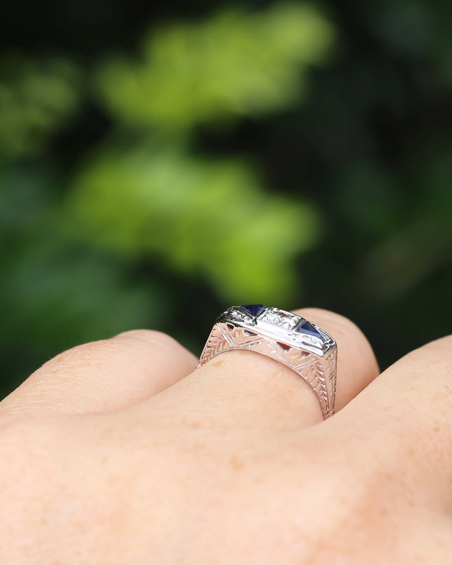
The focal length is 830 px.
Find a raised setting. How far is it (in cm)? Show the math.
Pixel: (279, 344)
Endpoints: (218, 317), (335, 370)
Span in the image = √((335 − 218)² + (370 − 317)²) = 128 px
Physical span ≈ 1.7 cm
Depth = focal length × physical span ÷ span in the image = 830 × 1.7 ÷ 128 = 11.0 cm
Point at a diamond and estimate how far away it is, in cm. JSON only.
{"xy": [280, 318], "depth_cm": 11.1}
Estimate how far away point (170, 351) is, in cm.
12.2
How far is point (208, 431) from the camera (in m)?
0.099
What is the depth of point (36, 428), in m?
0.101
